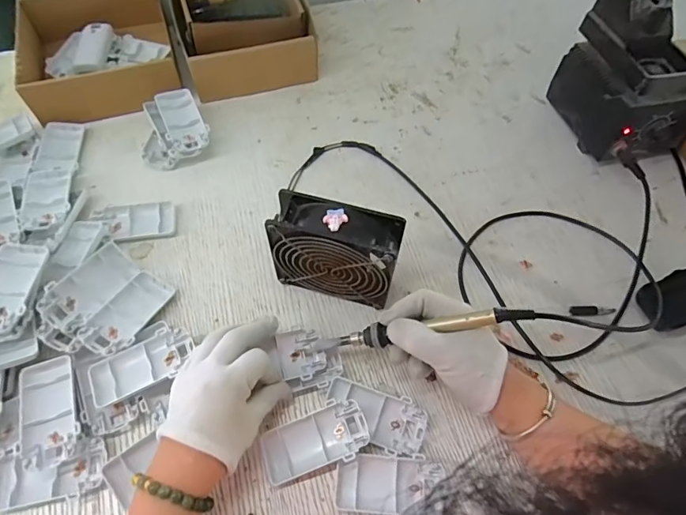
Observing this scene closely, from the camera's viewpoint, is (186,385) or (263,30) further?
(263,30)

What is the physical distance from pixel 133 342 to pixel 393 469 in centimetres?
27.4

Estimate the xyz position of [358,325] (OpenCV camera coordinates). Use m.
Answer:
(0.016, 0.072, 0.477)

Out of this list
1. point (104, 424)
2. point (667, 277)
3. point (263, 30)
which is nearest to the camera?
point (104, 424)

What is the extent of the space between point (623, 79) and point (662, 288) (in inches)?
9.81

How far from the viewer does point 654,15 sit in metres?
0.499

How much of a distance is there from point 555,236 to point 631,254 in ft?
0.266

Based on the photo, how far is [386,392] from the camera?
44.0 cm

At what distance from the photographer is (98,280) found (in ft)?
1.506

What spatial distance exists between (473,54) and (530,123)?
0.151 metres

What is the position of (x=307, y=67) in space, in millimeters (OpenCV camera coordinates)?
(-50, -264, 622)

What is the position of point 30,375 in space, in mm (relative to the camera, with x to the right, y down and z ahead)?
(-292, 110, 419)

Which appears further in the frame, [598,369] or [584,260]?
[584,260]

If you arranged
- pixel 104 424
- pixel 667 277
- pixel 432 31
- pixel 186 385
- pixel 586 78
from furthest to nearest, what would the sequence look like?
pixel 432 31, pixel 586 78, pixel 667 277, pixel 104 424, pixel 186 385

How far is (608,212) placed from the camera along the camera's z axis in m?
0.532

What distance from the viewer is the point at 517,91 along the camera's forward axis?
2.082 feet

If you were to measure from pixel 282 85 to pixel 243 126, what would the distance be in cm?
8.8

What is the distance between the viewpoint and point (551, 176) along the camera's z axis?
1.874 feet

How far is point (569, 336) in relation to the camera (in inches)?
18.36

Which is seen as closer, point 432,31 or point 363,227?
point 363,227

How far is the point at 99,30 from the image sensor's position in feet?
2.126

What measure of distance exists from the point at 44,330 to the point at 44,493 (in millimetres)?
142

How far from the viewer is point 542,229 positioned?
0.532 m
